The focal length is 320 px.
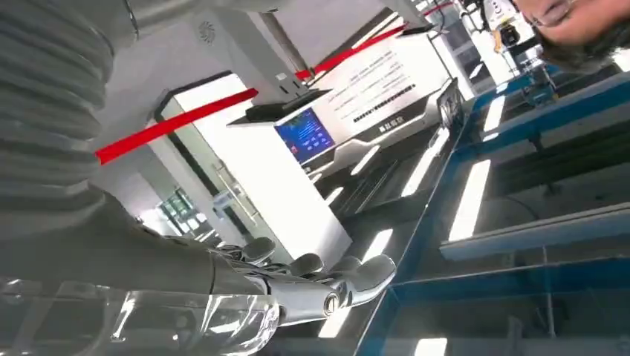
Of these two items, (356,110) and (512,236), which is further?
(356,110)

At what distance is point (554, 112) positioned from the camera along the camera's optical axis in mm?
3434

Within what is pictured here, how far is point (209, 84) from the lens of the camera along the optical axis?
11.549 feet

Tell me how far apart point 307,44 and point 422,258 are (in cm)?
360.5

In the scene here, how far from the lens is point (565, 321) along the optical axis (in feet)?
6.013

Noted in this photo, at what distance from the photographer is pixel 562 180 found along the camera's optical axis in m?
2.907

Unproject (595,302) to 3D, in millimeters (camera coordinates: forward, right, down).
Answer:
(1811, 1593, 695)

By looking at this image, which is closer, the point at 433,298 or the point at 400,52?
the point at 433,298

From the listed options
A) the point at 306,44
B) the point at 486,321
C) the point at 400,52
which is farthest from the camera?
the point at 400,52

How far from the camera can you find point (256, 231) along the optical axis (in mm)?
3588

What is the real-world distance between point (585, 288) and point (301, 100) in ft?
6.520

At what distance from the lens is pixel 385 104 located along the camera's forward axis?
6742 millimetres

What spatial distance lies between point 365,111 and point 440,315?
5.264 metres

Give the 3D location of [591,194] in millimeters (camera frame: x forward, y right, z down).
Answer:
(2631, 2286, 117)

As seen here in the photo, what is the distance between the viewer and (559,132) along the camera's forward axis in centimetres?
348.2

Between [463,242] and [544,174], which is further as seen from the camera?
[544,174]

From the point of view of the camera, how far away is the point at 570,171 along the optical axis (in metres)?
2.915

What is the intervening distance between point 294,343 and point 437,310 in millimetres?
1444

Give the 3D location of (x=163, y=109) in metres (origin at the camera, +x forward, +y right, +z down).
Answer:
(3.438, -1.643, -0.769)

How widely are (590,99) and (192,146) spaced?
4.164m

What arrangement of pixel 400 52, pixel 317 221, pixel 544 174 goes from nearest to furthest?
1. pixel 544 174
2. pixel 317 221
3. pixel 400 52

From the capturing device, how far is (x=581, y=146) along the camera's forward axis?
3020 millimetres

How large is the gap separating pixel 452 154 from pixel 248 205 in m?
2.449
